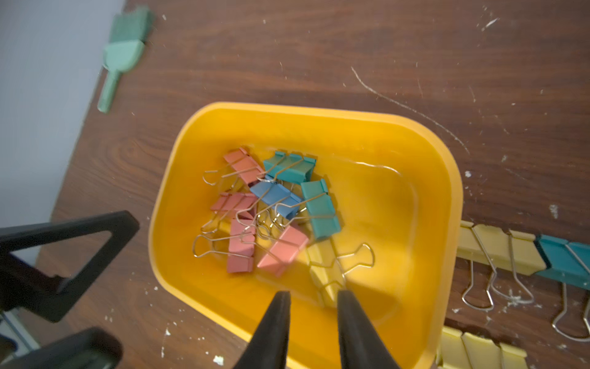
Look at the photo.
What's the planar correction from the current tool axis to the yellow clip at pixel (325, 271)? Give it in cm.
2.0 cm right, 6.6 cm down.
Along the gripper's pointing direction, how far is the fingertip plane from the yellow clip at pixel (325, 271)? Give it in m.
0.078 m.
